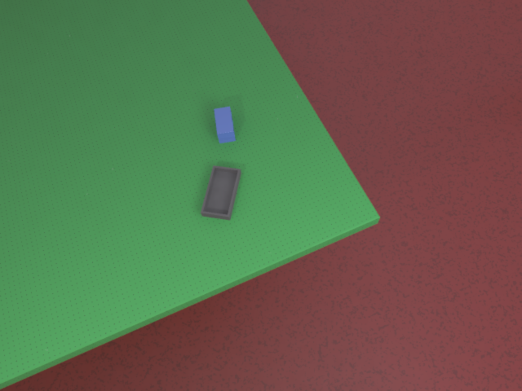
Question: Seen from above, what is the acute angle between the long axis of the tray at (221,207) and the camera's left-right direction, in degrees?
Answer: 79 degrees

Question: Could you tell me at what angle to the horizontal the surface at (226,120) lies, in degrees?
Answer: 0 degrees

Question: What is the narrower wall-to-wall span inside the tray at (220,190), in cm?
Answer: 4.3 cm

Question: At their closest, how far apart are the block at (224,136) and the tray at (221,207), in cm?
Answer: 5.7 cm

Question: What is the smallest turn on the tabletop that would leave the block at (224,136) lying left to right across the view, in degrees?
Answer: 82 degrees

